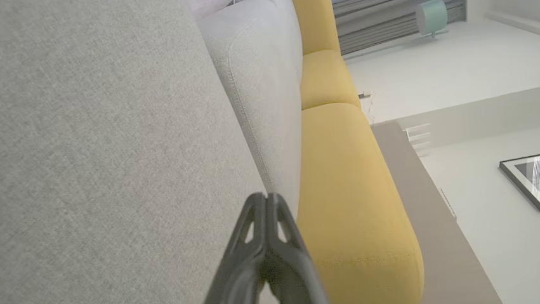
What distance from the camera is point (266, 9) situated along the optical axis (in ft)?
4.013

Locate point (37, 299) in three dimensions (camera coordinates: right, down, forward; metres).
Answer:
(-0.107, 0.068, 0.136)

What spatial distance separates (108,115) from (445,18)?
353.6cm

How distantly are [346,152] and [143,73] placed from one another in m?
1.080

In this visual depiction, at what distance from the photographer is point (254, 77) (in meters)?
0.700

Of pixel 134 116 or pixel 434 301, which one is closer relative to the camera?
pixel 134 116

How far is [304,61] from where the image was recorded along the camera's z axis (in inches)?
94.09

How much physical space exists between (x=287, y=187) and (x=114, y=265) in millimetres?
647

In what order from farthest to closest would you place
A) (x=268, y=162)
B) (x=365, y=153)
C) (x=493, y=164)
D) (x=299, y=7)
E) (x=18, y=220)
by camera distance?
(x=299, y=7) → (x=493, y=164) → (x=365, y=153) → (x=268, y=162) → (x=18, y=220)

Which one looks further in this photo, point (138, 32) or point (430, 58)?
point (430, 58)

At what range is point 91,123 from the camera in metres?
0.181

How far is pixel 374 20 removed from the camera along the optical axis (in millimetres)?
3303

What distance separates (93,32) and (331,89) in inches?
66.98

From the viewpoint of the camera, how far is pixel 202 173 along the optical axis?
29.6cm

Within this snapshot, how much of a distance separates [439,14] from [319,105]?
210.2 cm

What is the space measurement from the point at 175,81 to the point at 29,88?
148 millimetres

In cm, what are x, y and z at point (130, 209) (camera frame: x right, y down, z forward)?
(-9.0, 3.7, 19.7)

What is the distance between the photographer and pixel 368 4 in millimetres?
3234

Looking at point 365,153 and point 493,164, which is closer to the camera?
point 365,153

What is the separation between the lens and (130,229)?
0.193m

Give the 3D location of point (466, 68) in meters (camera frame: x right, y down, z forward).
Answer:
(1.459, -0.619, 2.318)

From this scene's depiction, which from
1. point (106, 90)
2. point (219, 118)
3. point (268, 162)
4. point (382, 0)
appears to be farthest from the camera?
point (382, 0)

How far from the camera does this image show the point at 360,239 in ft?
2.820
